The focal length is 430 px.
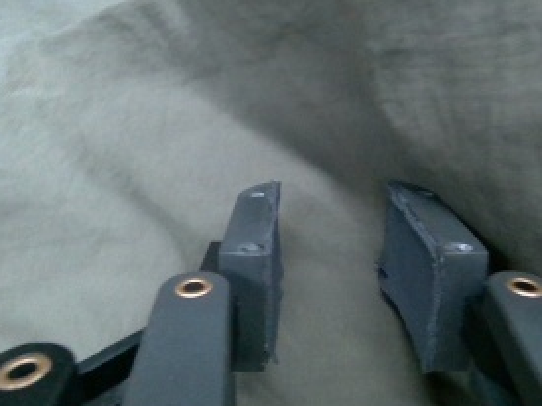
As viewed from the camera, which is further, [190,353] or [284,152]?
[284,152]

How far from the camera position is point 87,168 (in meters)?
0.13

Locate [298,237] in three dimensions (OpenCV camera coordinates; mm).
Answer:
(7, 9, 109)

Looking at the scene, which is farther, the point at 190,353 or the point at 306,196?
the point at 306,196

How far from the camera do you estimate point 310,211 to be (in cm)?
11.1

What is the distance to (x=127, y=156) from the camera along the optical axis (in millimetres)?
127

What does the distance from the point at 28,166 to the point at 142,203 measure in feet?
0.13

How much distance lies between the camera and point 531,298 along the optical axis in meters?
0.06

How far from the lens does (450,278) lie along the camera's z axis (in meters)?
0.07

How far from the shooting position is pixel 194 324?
62 mm

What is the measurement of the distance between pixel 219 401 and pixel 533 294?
0.05 m

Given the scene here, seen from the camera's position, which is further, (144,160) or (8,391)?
(144,160)

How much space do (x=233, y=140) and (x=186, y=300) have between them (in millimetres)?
69

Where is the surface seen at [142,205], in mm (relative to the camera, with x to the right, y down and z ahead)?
(-34, 1, 118)

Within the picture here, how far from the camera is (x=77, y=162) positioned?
0.13 m

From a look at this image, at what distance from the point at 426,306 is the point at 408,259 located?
11mm

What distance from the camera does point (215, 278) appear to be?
7.2 cm

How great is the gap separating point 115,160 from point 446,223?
9.3 centimetres

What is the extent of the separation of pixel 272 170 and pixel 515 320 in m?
0.07

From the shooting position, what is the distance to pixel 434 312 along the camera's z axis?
7.2 centimetres

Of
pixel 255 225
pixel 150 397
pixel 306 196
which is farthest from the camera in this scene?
pixel 306 196

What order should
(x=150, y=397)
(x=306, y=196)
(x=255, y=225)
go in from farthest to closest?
(x=306, y=196)
(x=255, y=225)
(x=150, y=397)

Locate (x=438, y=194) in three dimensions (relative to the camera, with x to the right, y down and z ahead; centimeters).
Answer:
(3.6, -0.2, 8.9)
